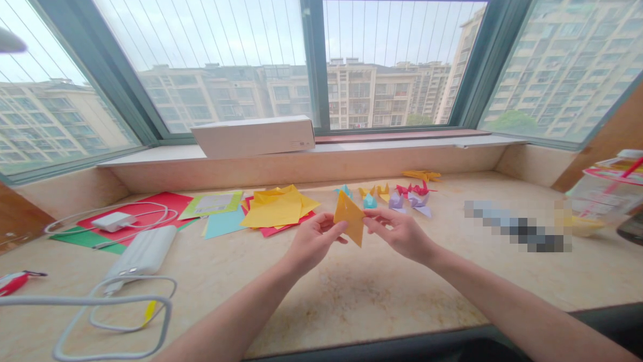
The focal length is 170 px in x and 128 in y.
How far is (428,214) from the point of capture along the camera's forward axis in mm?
442

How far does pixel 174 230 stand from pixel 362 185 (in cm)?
57.2

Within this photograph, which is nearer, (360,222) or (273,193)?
(360,222)

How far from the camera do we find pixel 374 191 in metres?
0.538

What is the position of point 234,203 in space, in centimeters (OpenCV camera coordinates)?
(-27.3, 9.3, 56.6)

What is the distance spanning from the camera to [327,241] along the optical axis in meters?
0.275

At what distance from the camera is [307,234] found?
0.920ft

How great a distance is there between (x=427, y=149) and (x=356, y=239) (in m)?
0.546

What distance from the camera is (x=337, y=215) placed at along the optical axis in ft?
1.008

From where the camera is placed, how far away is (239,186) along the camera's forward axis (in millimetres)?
685

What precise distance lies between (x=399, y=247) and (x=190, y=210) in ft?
1.914

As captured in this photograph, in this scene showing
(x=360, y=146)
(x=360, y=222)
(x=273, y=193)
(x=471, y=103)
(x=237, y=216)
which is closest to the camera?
(x=360, y=222)

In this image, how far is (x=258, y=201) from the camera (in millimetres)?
537

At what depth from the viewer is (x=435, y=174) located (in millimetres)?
621

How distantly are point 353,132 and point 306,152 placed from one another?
0.350 metres

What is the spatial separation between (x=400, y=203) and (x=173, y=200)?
75.3cm

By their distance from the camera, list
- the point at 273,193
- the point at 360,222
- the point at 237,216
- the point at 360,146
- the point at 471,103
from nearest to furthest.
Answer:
1. the point at 360,222
2. the point at 237,216
3. the point at 273,193
4. the point at 360,146
5. the point at 471,103

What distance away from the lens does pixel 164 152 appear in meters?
0.749

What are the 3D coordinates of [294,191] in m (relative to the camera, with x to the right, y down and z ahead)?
(-0.088, 0.045, 0.578)

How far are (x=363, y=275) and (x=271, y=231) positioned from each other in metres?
0.235

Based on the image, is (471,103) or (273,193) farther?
(471,103)

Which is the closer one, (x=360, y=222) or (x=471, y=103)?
(x=360, y=222)

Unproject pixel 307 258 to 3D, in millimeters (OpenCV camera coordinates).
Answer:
(-19, 150, 259)
